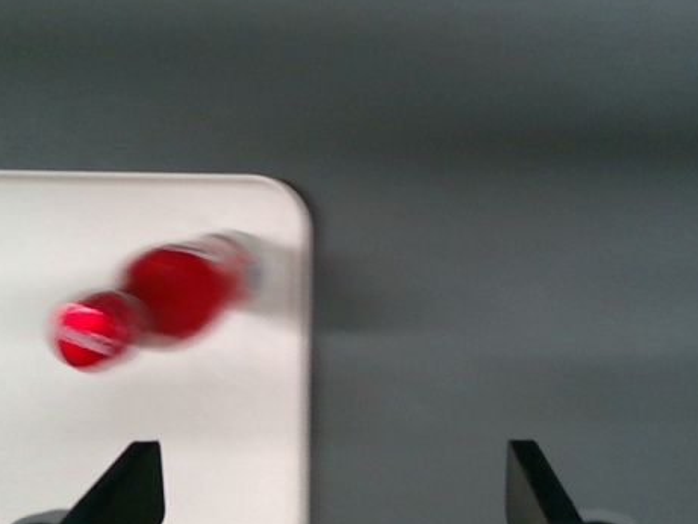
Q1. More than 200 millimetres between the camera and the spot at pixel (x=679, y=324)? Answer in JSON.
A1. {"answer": true}

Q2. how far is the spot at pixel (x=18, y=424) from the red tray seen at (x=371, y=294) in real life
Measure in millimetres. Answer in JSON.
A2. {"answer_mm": null}

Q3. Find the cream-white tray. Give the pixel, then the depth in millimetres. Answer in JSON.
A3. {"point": [9, 464], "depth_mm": 418}

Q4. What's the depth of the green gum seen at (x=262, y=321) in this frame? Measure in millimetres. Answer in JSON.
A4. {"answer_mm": null}

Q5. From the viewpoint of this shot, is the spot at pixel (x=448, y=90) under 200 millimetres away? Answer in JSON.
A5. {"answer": false}

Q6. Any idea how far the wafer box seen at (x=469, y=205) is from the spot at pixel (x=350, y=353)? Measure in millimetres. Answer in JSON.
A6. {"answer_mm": null}

